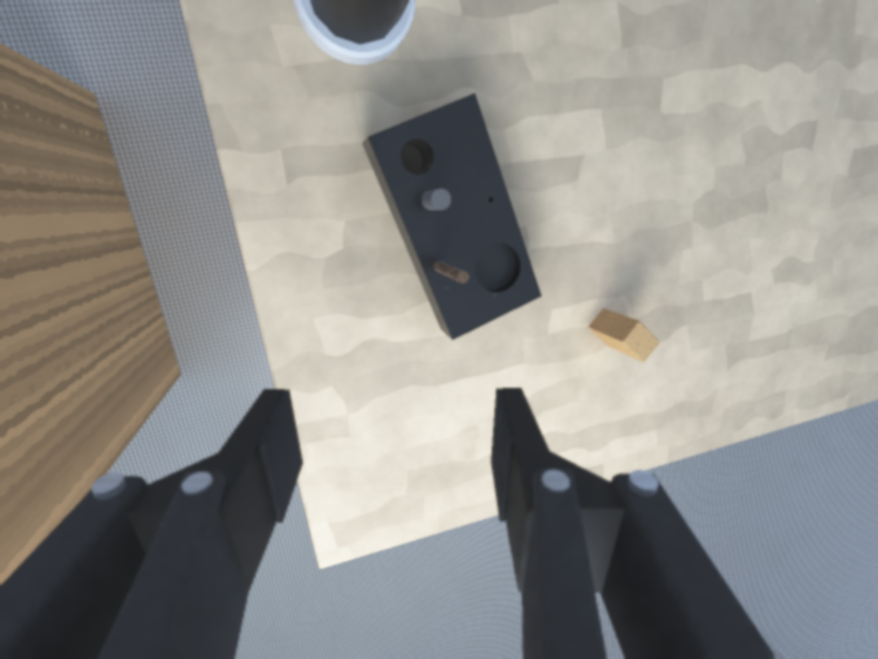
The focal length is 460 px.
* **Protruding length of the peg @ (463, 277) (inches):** 2.6
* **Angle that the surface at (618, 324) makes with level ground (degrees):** 90
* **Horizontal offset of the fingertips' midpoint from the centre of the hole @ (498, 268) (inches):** 5.5
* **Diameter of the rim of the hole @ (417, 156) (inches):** 1.1
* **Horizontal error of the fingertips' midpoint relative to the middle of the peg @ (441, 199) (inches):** 3.9
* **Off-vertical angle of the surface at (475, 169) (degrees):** 90
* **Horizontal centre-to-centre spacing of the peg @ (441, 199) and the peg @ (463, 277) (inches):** 2.1
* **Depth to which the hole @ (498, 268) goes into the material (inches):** 0.4
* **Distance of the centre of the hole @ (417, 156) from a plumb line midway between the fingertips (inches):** 4.5
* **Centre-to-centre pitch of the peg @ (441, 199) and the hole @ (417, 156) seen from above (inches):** 1.3
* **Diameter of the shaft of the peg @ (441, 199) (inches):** 0.6
